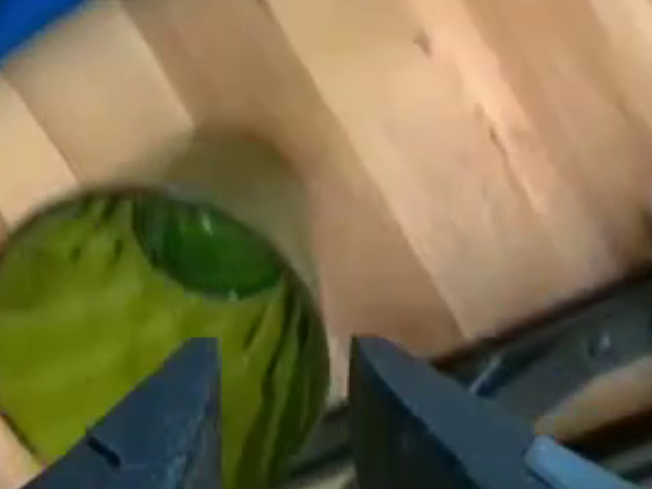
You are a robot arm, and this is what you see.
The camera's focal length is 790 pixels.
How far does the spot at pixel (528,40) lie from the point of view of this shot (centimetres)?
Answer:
about 26.7 cm
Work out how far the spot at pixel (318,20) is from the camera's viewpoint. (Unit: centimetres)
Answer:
about 26.8 cm
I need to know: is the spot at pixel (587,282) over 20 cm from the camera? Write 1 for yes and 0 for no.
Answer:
1
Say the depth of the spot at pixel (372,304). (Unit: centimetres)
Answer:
about 30.5 cm
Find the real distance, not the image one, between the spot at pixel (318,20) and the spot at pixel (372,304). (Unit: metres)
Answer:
about 0.106 m
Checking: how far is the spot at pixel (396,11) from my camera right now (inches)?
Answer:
about 10.5 in
